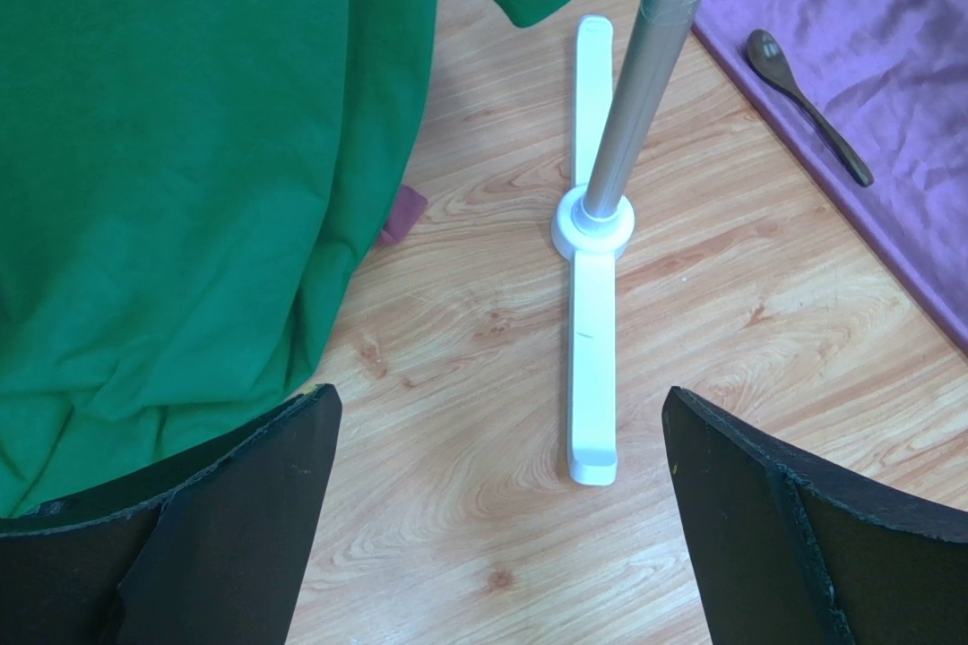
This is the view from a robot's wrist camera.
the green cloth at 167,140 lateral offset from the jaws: 161 mm to the left
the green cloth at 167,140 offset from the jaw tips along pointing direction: 163 mm
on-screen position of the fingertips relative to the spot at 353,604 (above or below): above
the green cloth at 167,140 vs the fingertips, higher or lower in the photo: higher
